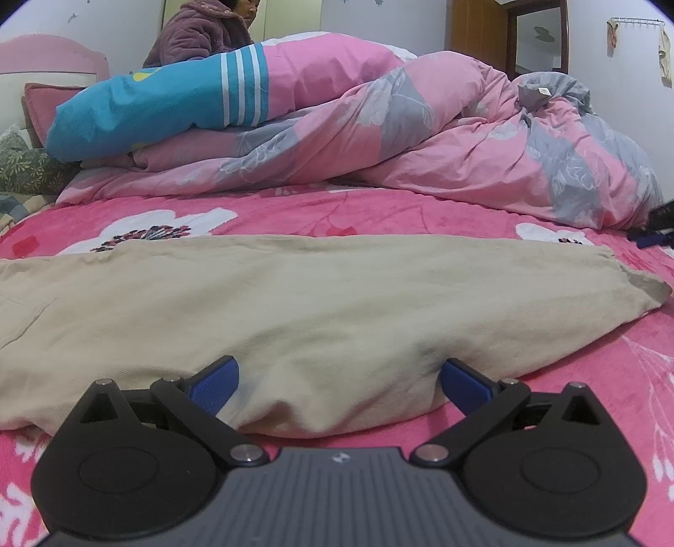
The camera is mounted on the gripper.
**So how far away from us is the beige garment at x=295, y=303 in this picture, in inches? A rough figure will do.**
8 inches

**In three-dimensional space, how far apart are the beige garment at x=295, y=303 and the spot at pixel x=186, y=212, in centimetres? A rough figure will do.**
28 centimetres

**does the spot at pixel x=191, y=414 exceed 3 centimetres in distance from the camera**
Yes

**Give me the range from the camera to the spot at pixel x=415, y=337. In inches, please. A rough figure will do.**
6 inches

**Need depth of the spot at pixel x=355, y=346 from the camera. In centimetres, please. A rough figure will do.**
15 centimetres

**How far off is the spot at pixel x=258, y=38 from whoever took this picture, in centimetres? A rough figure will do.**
144 centimetres

